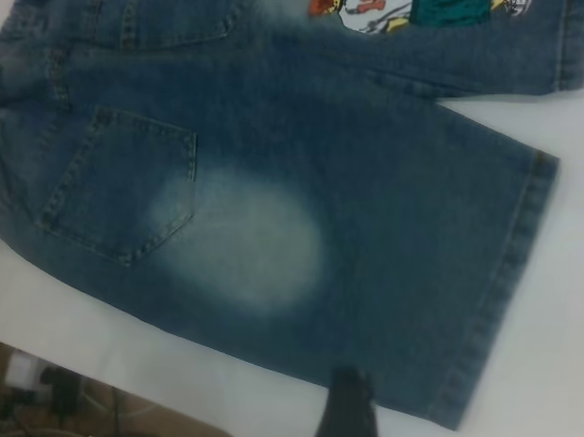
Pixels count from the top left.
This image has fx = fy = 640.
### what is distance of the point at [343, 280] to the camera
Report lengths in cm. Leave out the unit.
46.1

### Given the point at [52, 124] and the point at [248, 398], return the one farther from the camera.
point at [52, 124]

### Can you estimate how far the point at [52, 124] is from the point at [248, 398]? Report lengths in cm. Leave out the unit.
31.9

